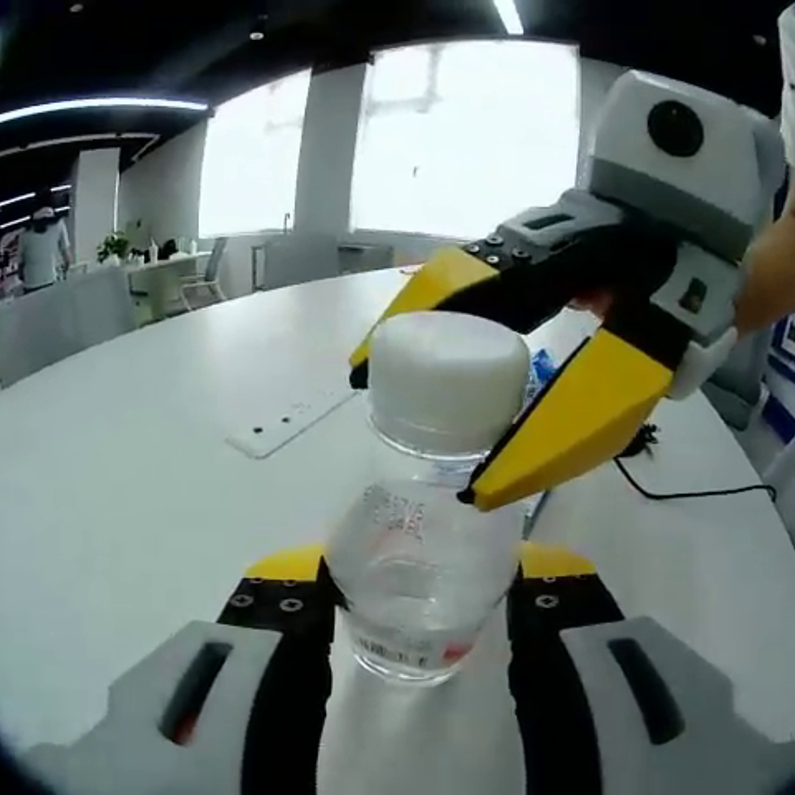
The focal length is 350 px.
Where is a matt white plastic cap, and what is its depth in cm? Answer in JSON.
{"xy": [449, 380], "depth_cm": 6.3}
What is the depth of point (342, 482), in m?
0.28
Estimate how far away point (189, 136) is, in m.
2.93
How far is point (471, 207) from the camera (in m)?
2.30
